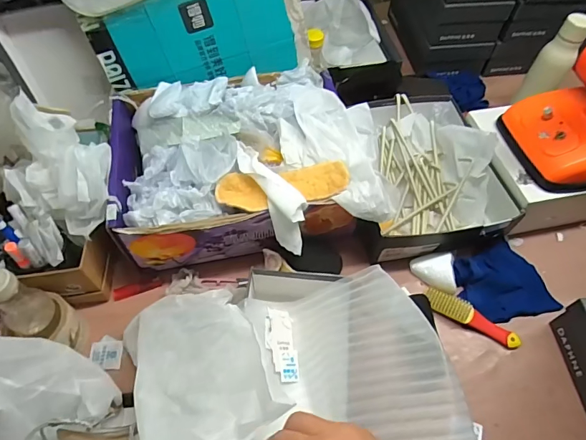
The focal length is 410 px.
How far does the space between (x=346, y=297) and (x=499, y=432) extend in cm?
28.3

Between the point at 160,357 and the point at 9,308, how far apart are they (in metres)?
0.219

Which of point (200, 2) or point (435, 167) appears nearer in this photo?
point (200, 2)

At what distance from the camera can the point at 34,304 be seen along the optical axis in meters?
0.576

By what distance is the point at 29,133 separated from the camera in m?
0.597

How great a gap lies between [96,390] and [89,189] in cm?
27.8

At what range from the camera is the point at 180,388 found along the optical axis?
1.645 feet

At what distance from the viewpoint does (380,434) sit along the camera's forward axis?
1.639 feet

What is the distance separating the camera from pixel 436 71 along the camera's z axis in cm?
98.9

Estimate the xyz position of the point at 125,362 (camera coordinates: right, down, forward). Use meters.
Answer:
(-0.258, 0.218, 0.633)

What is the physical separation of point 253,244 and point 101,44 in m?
0.426

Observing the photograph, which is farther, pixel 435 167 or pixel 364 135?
pixel 435 167

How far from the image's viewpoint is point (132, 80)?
2.436 feet

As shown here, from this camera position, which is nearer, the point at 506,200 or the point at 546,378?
the point at 546,378

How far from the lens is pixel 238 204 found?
63.0cm

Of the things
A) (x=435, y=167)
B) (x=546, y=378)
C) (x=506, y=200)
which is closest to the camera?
(x=546, y=378)

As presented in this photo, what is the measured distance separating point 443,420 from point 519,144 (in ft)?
1.592

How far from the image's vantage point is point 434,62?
0.975m

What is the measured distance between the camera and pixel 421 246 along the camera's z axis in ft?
2.305

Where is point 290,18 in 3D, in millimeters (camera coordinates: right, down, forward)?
(-4, -356, 730)

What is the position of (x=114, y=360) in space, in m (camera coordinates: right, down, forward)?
(-0.275, 0.216, 0.635)

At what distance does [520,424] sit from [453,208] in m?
0.357

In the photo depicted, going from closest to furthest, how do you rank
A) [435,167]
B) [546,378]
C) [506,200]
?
[546,378], [506,200], [435,167]
